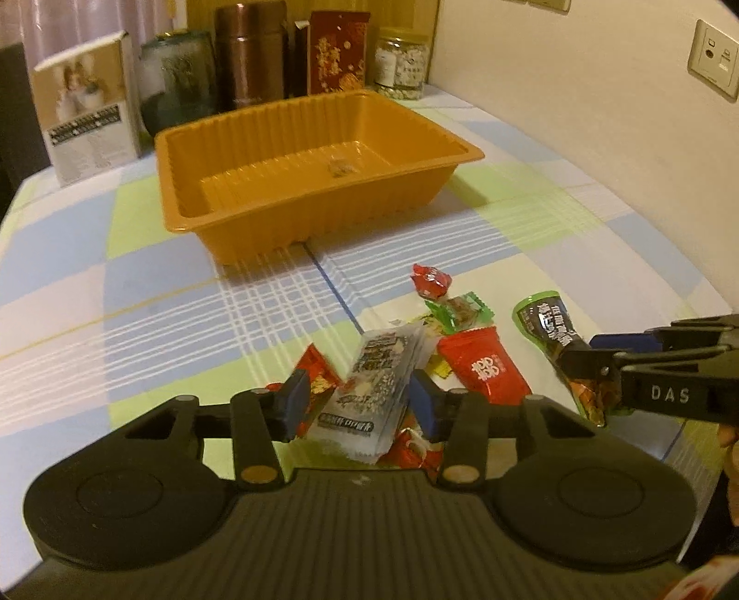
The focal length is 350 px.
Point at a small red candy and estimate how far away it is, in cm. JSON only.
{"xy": [430, 281], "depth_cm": 24.3}
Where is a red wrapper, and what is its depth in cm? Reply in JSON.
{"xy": [319, 377], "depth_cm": 18.5}
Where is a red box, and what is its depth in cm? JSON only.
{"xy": [340, 57], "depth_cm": 46.1}
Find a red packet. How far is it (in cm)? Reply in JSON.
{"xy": [483, 369], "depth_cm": 18.2}
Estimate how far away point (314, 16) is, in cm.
38.6
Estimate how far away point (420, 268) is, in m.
0.26
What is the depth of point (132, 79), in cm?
32.0
